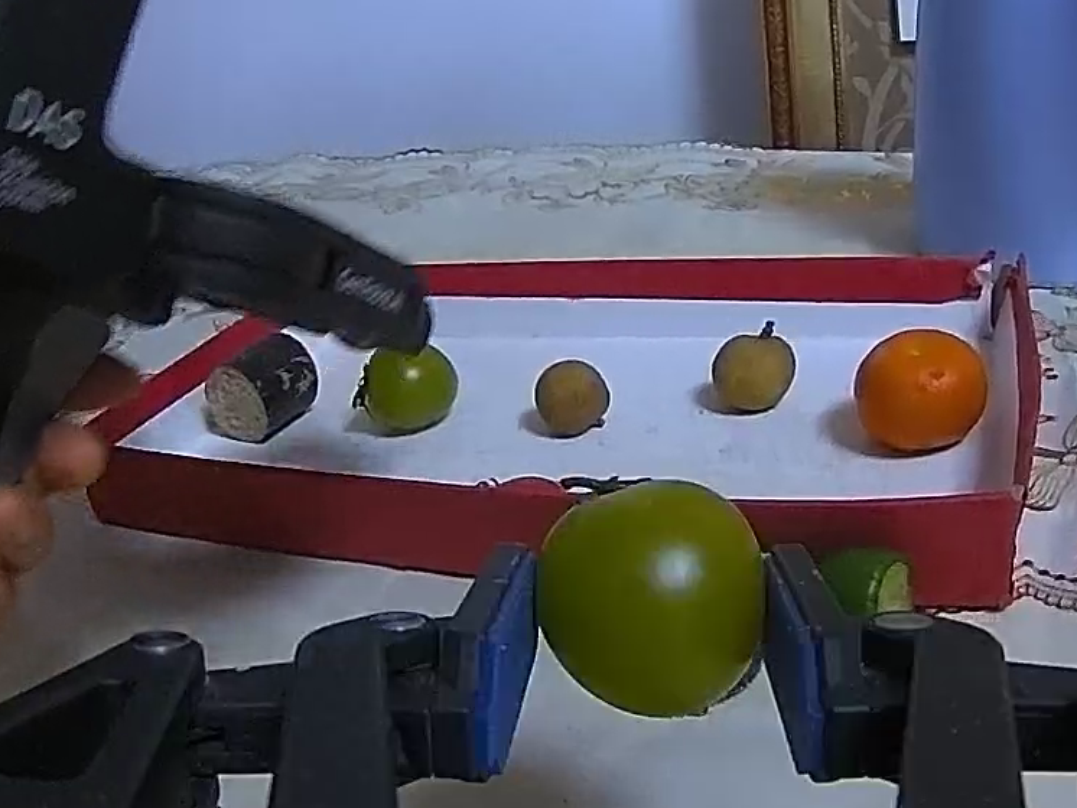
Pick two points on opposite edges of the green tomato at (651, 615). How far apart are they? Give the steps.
True span: about 3.0 cm
Opposite edges: (651, 481), (651, 717)
Apparent span = 717 - 481 = 236 px
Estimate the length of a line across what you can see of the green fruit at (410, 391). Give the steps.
True span: about 4.1 cm
Opposite edges: (353, 397), (460, 387)
Apparent span = sqrt((460 - 353)^2 + (397 - 387)^2) = 107 px
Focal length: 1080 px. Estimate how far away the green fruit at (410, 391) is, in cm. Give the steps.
Distance from the camera = focal length * true span / apparent span = 1080 * 4.1 / 107 = 41.4 cm
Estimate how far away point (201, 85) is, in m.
1.237
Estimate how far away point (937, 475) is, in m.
0.338
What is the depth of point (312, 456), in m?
0.393
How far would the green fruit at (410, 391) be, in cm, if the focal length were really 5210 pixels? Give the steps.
Distance from the camera = focal length * true span / apparent span = 5210 * 4.1 / 107 = 199.6 cm
